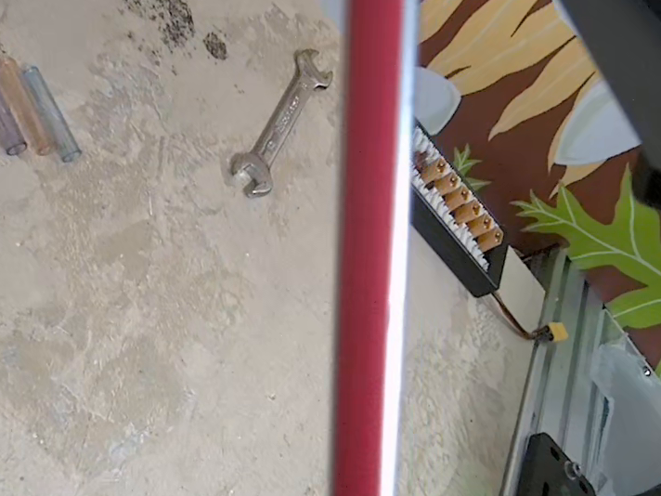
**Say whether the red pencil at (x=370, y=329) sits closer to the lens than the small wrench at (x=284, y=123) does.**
yes

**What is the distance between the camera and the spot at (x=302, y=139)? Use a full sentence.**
Relative to the camera, the spot at (x=302, y=139) sits at a depth of 43.5 cm.

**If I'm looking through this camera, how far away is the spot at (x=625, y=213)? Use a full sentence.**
The camera depth at the spot at (x=625, y=213) is 59.8 cm.

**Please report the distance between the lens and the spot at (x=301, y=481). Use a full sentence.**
Measured from the camera, the spot at (x=301, y=481) is 32.4 cm away.

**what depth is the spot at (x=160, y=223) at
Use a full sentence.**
From where the picture was taken, the spot at (x=160, y=223) is about 32.5 cm away.

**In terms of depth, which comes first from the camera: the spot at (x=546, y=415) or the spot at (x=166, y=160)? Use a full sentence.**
Of the spot at (x=166, y=160) and the spot at (x=546, y=415), the one nearer the lens is the spot at (x=166, y=160).

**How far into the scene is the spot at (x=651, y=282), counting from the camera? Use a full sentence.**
In this image, the depth of the spot at (x=651, y=282) is roughly 62.4 cm.

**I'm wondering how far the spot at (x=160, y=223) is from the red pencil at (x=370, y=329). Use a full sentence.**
From the red pencil at (x=370, y=329) to the spot at (x=160, y=223) it is 28.3 cm.

